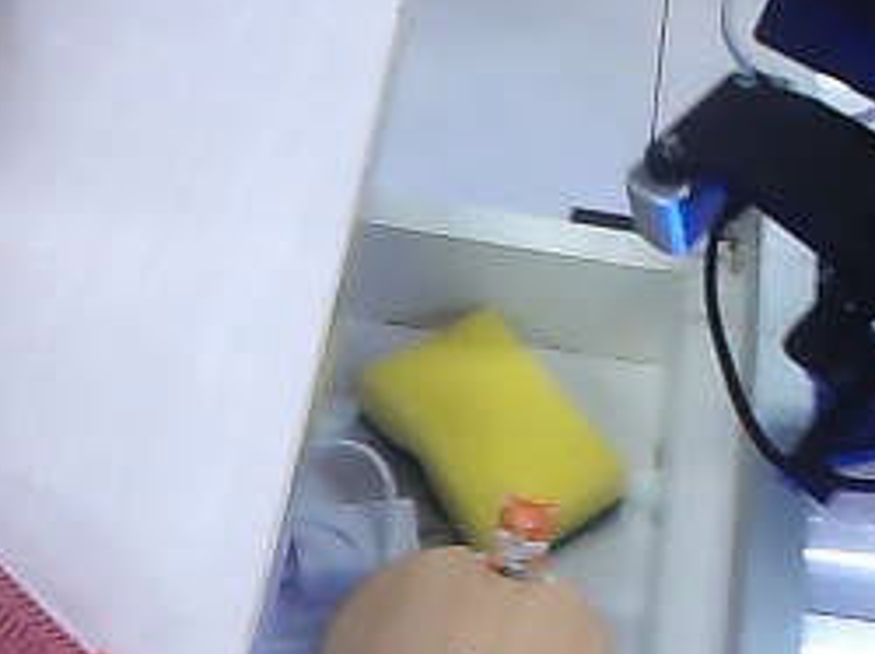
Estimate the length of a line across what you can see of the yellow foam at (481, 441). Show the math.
Physical size ≈ 6.9 cm
Edge pixels: (431, 484), (554, 381)
Apparent size = √((554 − 431)² + (484 − 381)²) = 160 px
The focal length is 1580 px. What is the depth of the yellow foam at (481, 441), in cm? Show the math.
Distance from the camera = focal length × physical size / apparent size = 1580 × 6.9 / 160 = 68.1 cm
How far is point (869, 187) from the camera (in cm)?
46.1
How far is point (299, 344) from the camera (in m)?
0.50
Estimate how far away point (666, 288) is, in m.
0.68
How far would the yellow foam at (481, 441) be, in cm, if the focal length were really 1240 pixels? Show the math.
Distance from the camera = focal length × physical size / apparent size = 1240 × 6.9 / 160 = 53.5 cm
